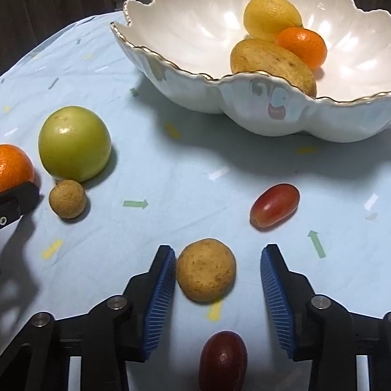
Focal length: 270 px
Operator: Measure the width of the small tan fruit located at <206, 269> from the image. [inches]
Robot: 1.0
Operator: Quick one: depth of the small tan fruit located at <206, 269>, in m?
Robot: 0.104
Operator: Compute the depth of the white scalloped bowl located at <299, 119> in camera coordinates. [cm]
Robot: 12.3
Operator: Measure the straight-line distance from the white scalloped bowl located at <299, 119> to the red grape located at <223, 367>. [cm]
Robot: 11.6
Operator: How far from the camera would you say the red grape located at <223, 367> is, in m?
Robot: 0.083
